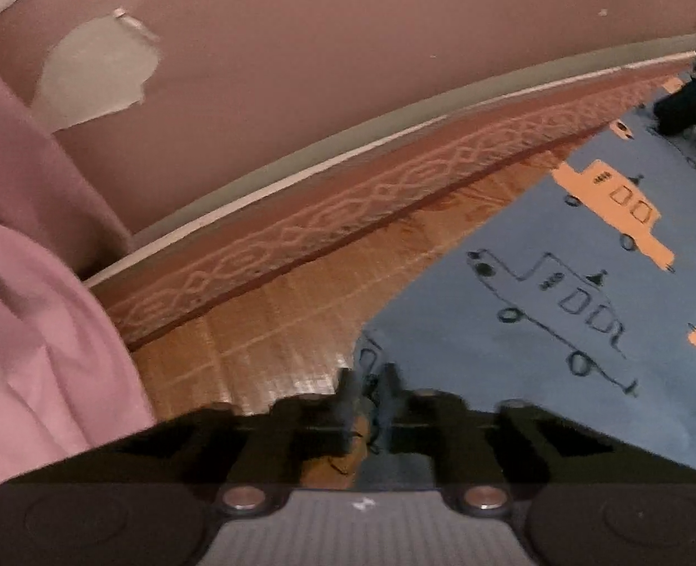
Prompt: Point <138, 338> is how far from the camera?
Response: 0.212 m

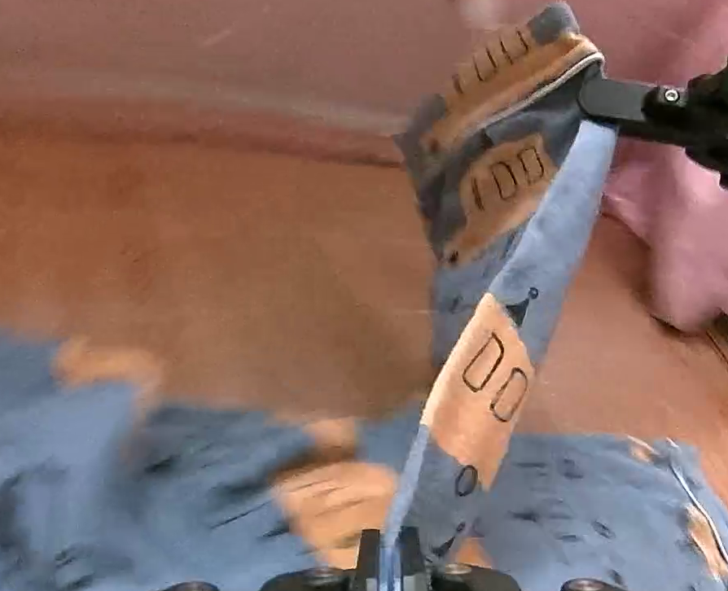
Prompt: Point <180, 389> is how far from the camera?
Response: 0.251 m

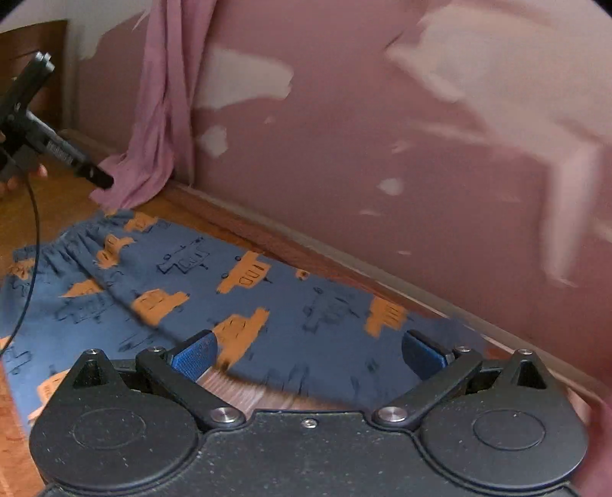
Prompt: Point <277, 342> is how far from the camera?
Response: 0.261 m

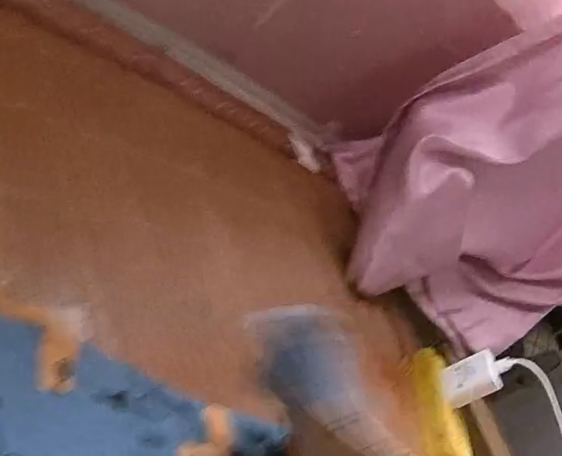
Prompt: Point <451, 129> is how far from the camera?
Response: 0.683 m

